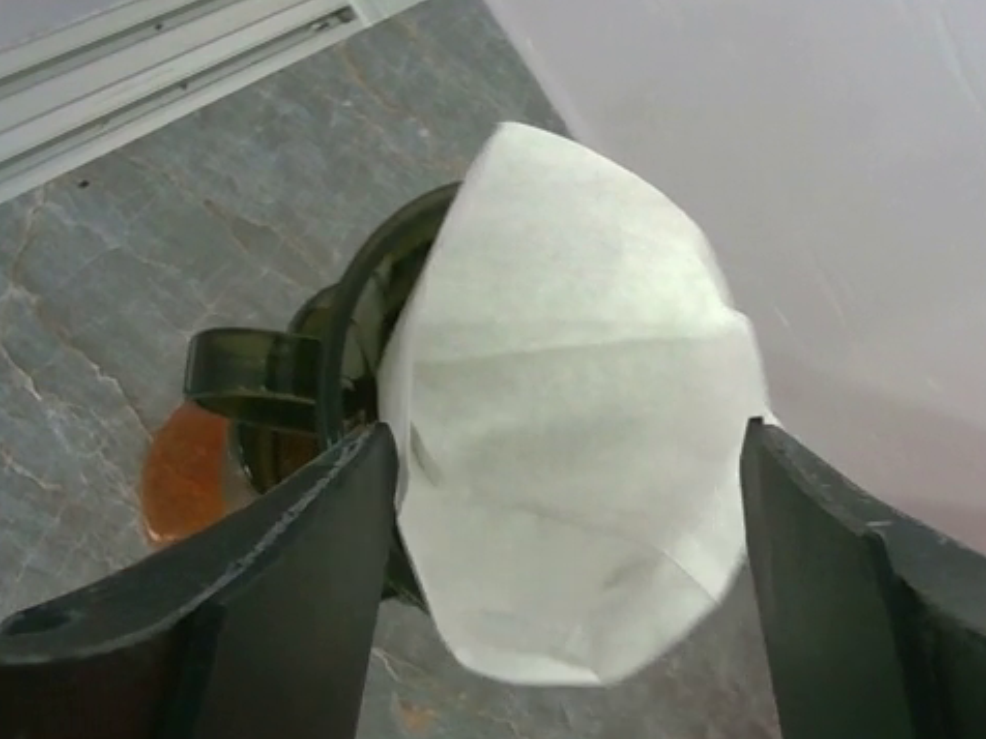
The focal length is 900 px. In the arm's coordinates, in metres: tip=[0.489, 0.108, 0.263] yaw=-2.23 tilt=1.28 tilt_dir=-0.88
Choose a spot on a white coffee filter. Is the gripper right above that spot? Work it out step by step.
White coffee filter: at (568, 400)
Where the gripper would land: (498, 468)
Gap right in the picture: about 0.010 m
Gap up in the picture: about 0.013 m
Picture right, in the arm's axes = (cos(yaw), sin(yaw)) = (cos(-2.23), sin(-2.23)) = (-0.612, -0.790)
Picture up, in the arm's axes = (-sin(yaw), cos(yaw)) = (0.790, -0.612)
Move = gap right * picture right + gap up * picture up = 0.010 * (-0.612, -0.790) + 0.013 * (0.790, -0.612) = (0.004, -0.016) m
Target = tip + move = (0.489, 0.108) + (0.004, -0.016) = (0.493, 0.092) m
Distance to move = sqrt(0.004^2 + (-0.016)^2) = 0.016 m
Lined up (within 0.02 m)? 0.016 < 0.02, so yes
